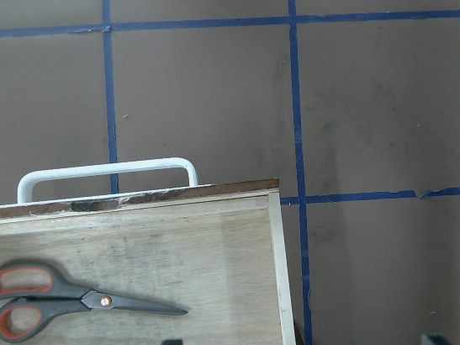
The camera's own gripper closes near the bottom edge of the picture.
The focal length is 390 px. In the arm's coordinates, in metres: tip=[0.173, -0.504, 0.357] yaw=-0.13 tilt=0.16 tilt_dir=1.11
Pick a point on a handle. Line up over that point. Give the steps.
Handle: pixel (36, 177)
Where the gripper would land: (275, 276)
Error right in the image ≈ -0.219 m
Error up in the image ≈ 0.096 m
Image right, in the arm's axes = (cos(yaw), sin(yaw)) = (cos(-0.13), sin(-0.13)) = (0.992, -0.130)
Image up, in the arm's axes = (-sin(yaw), cos(yaw)) = (0.130, 0.992)
Move = error right × image right + error up × image up = -0.219 × (0.992, -0.130) + 0.096 × (0.130, 0.992) = (-0.205, 0.124) m
Goal = tip + move = (0.173, -0.504) + (-0.205, 0.124) = (-0.032, -0.380) m
Length of the move = √((-0.205)² + 0.124²) = 0.240 m
Lined up before the move (within 0.02 m)? 0.240 ≥ 0.02, so no
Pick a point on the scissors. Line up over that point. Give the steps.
Scissors: pixel (45, 294)
Where the gripper would land: (275, 276)
Error right in the image ≈ -0.225 m
Error up in the image ≈ -0.017 m
Image right, in the arm's axes = (cos(yaw), sin(yaw)) = (cos(-0.13), sin(-0.13)) = (0.992, -0.130)
Image up, in the arm's axes = (-sin(yaw), cos(yaw)) = (0.130, 0.992)
Move = error right × image right + error up × image up = -0.225 × (0.992, -0.130) + (-0.017) × (0.130, 0.992) = (-0.225, 0.012) m
Goal = tip + move = (0.173, -0.504) + (-0.225, 0.012) = (-0.052, -0.492) m
Length of the move = √((-0.225)² + 0.012²) = 0.225 m
Lined up before the move (within 0.02 m)? 0.225 ≥ 0.02, so no
